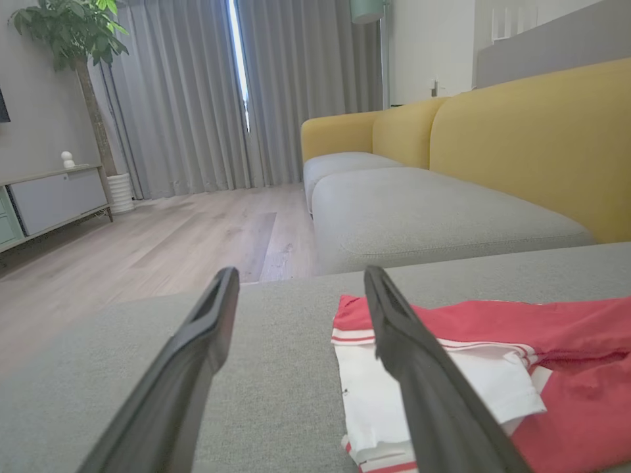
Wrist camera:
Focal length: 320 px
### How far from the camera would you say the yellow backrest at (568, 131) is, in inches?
30.6 inches

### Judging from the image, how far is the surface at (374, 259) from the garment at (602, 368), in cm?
42.4 centimeters

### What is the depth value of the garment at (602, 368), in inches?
8.9 inches

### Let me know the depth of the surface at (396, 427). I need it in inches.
7.8 inches

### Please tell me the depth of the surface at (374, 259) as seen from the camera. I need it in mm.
638 millimeters

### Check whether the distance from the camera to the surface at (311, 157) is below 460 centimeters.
Yes

